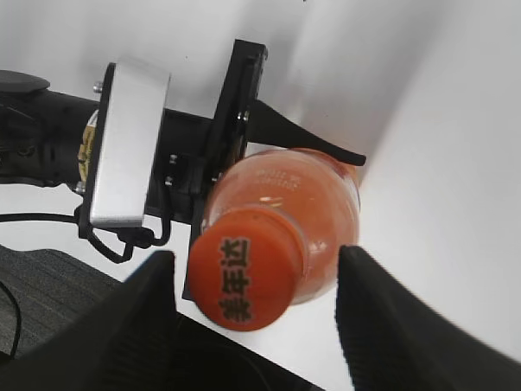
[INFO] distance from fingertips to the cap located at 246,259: 20 millimetres
